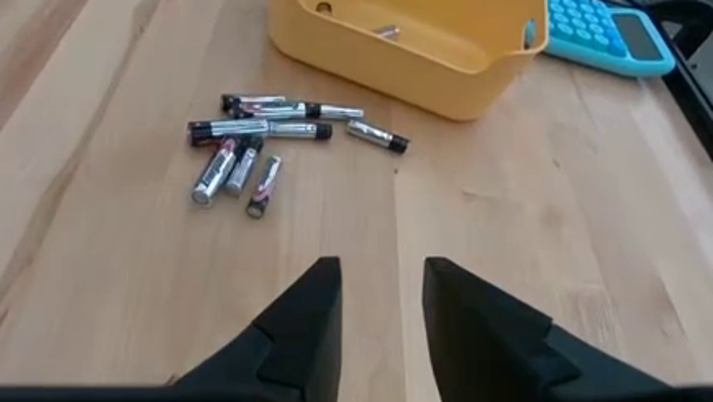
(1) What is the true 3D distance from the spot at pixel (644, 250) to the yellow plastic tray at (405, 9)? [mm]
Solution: 286 mm
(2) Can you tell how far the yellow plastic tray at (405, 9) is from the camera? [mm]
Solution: 488 mm
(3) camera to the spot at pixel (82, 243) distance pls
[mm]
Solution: 261 mm
